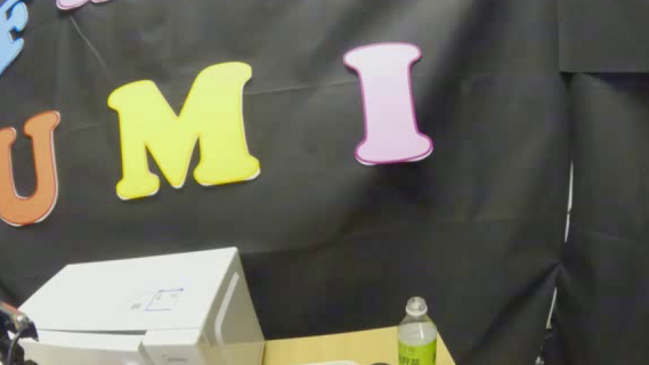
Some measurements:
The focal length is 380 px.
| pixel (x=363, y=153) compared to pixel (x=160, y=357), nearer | pixel (x=160, y=357) |
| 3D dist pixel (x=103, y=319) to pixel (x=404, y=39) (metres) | 0.832 |
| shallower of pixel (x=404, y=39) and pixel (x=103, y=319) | pixel (x=103, y=319) |
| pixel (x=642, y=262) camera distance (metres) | 0.523 |
